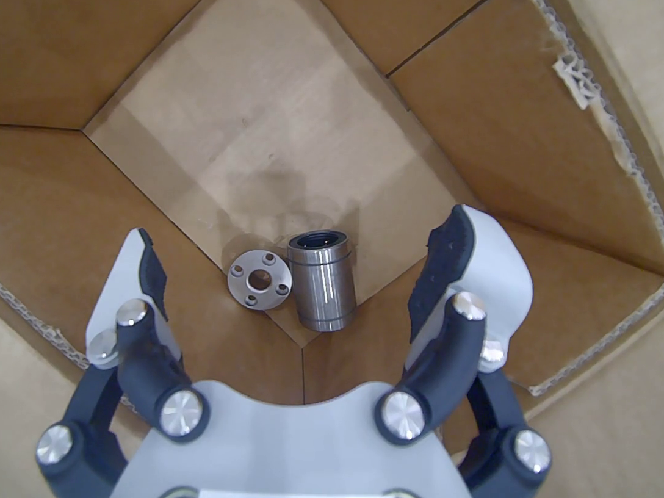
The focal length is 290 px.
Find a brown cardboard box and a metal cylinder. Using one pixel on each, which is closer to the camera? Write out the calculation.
Brown cardboard box: pixel (79, 57), depth ≈ 18.0 cm
Metal cylinder: pixel (321, 257), depth ≈ 21.7 cm
Compare the depths: 18.0 < 21.7
Answer: brown cardboard box
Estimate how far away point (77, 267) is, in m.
0.154
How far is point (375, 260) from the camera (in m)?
0.269
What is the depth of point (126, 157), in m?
0.249
